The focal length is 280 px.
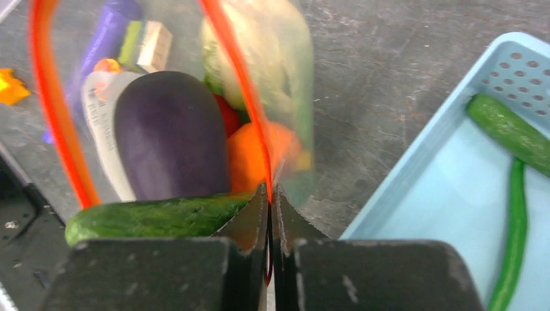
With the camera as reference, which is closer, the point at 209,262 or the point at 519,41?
the point at 209,262

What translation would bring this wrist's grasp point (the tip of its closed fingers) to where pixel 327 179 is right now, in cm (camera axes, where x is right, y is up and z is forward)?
(6.5, -1.0, 18.0)

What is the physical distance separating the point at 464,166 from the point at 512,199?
51 mm

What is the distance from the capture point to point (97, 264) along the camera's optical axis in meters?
0.03

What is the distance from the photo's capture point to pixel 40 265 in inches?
14.77

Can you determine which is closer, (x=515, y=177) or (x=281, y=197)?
(x=281, y=197)

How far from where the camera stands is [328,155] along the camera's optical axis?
0.33m

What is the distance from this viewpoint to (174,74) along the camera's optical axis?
18.1 cm

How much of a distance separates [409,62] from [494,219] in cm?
19.7

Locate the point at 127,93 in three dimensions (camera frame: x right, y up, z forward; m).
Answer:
(-0.088, 0.038, 0.167)

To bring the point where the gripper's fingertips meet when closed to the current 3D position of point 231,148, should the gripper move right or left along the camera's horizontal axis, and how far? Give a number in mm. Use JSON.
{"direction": "left", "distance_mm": 28}

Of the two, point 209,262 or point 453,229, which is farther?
point 453,229

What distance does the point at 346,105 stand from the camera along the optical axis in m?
0.34

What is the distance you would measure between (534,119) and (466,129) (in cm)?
6.0

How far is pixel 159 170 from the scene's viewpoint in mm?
155

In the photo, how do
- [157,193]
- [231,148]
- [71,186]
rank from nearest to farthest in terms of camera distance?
[157,193] → [231,148] → [71,186]

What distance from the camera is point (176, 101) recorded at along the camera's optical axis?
0.17 meters

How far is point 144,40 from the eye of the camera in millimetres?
375

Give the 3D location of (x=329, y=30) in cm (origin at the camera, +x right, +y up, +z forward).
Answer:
(7.2, 16.3, 36.2)

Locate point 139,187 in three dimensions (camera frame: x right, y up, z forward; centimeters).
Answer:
(-7.5, -1.8, 15.7)

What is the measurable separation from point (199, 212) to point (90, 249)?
78mm

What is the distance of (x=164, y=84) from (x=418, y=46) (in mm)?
307

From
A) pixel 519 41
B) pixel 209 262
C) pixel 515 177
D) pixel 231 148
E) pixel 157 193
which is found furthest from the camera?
pixel 515 177

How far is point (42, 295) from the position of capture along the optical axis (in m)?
0.36

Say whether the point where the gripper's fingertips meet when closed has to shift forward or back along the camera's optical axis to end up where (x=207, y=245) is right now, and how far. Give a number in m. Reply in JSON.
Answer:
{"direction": "back", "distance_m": 0.115}

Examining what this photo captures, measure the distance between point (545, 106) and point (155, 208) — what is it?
1.165 feet

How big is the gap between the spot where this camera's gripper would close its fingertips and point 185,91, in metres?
0.08
